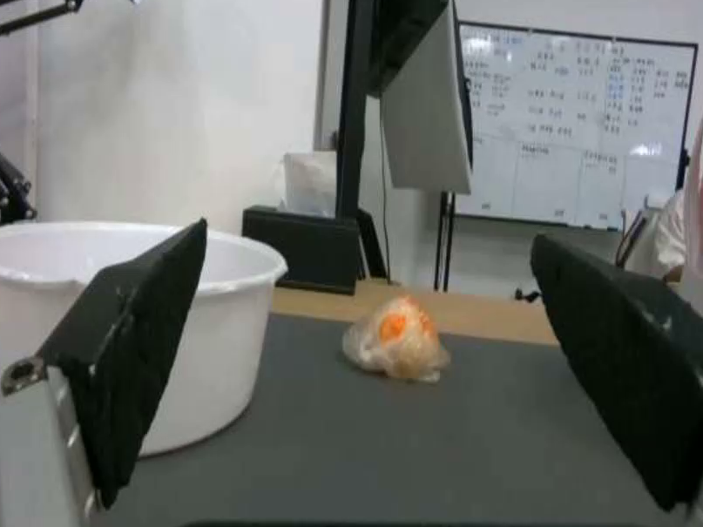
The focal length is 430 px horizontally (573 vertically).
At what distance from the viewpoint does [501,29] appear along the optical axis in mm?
2710

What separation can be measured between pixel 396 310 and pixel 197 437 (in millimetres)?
234

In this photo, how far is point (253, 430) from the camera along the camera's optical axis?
1.051 ft

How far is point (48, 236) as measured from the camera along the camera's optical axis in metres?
0.36

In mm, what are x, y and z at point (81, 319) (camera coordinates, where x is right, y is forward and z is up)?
(-56, 85, -9)

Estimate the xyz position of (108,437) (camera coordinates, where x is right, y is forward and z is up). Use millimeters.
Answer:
(-49, 82, -26)

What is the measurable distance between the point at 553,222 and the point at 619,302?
3085 mm

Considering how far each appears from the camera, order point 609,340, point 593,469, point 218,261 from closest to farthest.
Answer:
point 609,340 < point 593,469 < point 218,261

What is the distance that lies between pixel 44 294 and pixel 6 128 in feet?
2.39

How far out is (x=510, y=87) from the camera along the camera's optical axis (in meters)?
2.75

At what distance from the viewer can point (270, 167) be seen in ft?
2.72

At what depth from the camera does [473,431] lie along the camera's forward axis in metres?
0.36

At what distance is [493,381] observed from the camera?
0.47 meters

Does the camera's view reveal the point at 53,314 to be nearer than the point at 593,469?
Yes

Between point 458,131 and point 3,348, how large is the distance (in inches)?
68.45

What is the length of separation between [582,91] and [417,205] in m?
1.19

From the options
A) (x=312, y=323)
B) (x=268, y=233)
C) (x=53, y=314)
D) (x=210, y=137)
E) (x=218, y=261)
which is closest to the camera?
(x=53, y=314)

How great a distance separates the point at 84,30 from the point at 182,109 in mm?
217

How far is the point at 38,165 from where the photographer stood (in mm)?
801

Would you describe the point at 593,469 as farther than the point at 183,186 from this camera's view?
No

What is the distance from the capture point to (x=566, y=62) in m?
2.75

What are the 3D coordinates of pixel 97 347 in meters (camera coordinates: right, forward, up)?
(-0.049, 0.079, -0.012)

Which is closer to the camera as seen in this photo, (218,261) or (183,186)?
(218,261)
